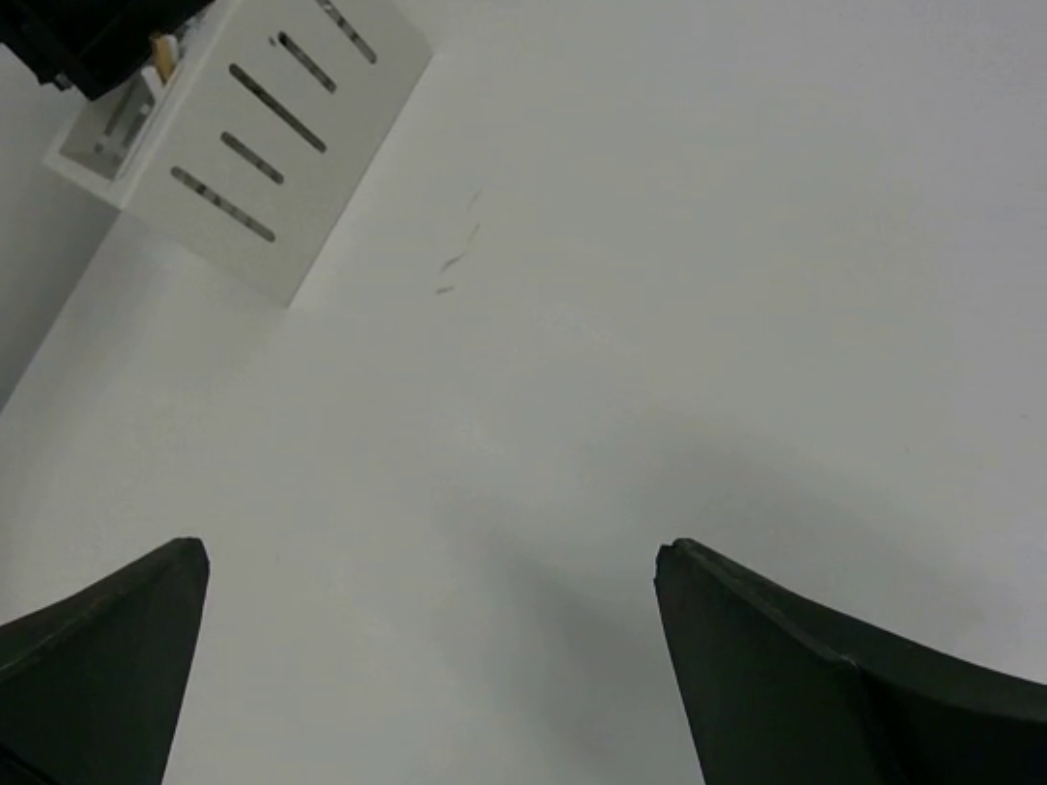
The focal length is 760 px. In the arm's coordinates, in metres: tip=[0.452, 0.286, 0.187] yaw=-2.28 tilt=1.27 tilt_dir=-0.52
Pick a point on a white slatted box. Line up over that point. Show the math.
White slatted box: pixel (243, 159)
Spot straight below the gripper: (692, 644)
Gap right in the picture ~ -0.192 m
Gap up in the picture ~ 0.270 m
Picture right, in the arm's axes = (cos(yaw), sin(yaw)) = (cos(-2.28), sin(-2.28)) = (-0.651, -0.759)
Picture up, in the arm's axes = (-sin(yaw), cos(yaw)) = (0.759, -0.651)
Move = gap right * picture right + gap up * picture up = -0.192 * (-0.651, -0.759) + 0.270 * (0.759, -0.651) = (0.330, -0.030) m
New position = tip + move = (0.452, 0.286) + (0.330, -0.030) = (0.782, 0.256) m
Distance to move = sqrt(0.330**2 + (-0.030)**2) = 0.331 m
Already lined up (within 0.02 m)? 0.331 >= 0.02, so no
